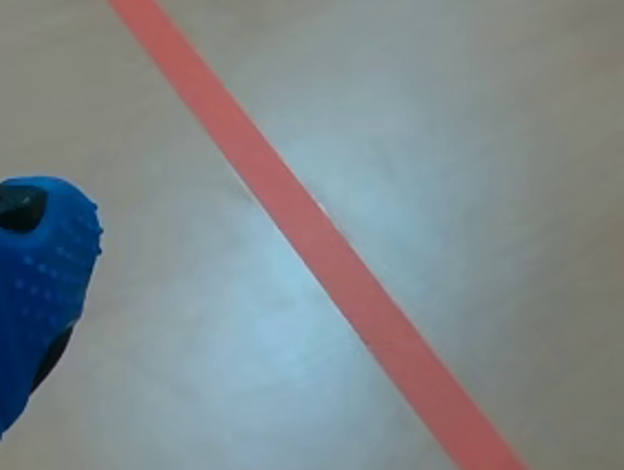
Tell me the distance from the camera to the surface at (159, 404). roughly 304 mm
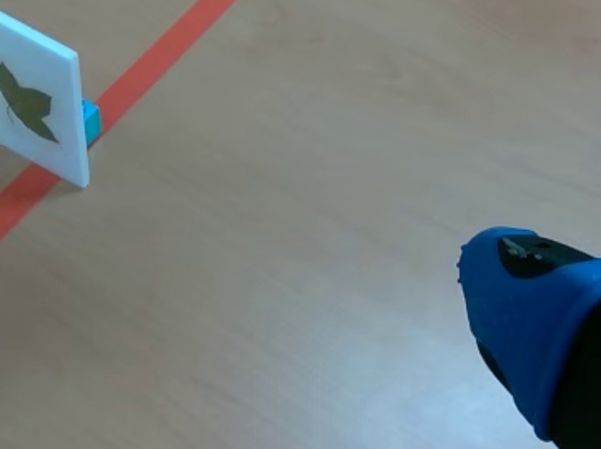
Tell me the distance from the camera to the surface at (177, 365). roughly 302 mm
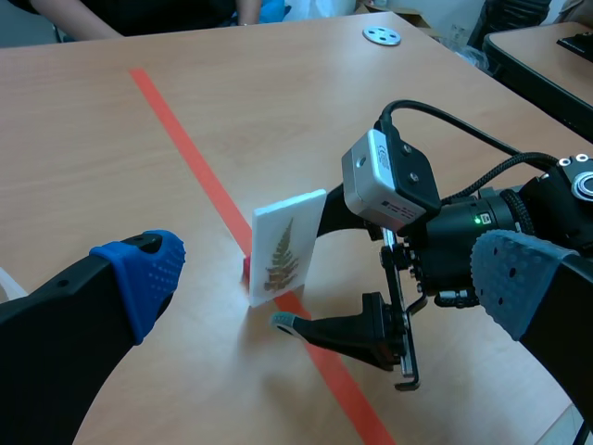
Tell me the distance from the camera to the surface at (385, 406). roughly 274 mm
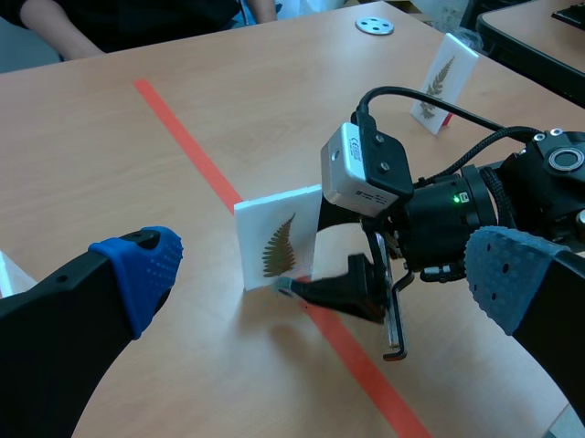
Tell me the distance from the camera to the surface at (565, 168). roughly 184 mm
